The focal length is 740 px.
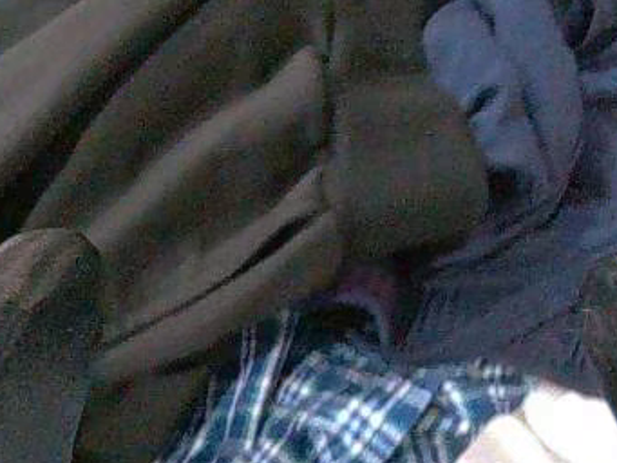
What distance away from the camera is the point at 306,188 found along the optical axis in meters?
0.24

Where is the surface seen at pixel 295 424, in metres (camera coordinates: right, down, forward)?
(-0.005, 0.068, 0.257)

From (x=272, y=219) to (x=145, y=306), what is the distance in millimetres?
51

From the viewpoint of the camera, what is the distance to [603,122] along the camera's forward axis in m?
0.30

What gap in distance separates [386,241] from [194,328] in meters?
0.07

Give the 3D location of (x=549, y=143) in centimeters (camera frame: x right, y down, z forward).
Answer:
(8.7, -3.2, 26.4)

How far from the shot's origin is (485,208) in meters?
0.25

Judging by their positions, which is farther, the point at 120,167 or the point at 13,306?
the point at 120,167

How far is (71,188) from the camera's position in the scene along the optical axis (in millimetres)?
241

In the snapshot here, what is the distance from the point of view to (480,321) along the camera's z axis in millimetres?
262

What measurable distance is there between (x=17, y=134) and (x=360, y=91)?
12.0 centimetres

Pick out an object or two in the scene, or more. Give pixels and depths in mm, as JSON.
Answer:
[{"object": "checked woven shirt", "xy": [322, 420], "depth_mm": 250}]

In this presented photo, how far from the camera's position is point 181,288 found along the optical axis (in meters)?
0.24

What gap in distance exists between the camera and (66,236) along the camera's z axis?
0.09 m

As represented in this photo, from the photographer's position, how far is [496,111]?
0.835 feet

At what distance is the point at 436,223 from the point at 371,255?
0.080ft

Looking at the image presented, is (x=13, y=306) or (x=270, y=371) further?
(x=270, y=371)
